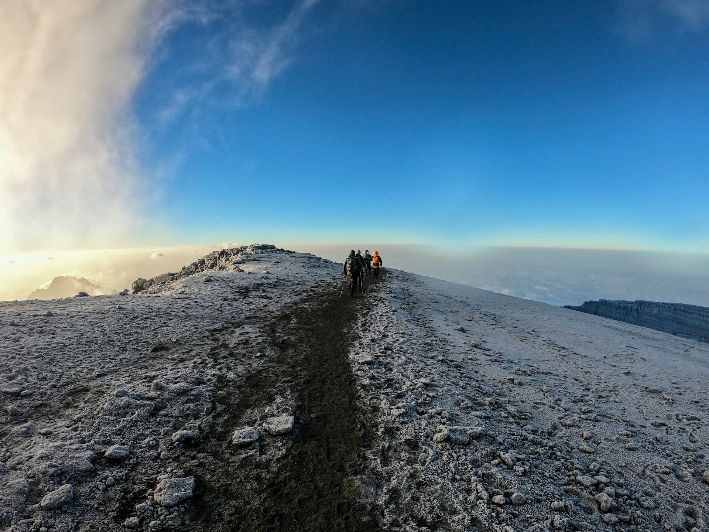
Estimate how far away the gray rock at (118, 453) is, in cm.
452.7
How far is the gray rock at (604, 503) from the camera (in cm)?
402.3
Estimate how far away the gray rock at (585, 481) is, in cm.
444.1
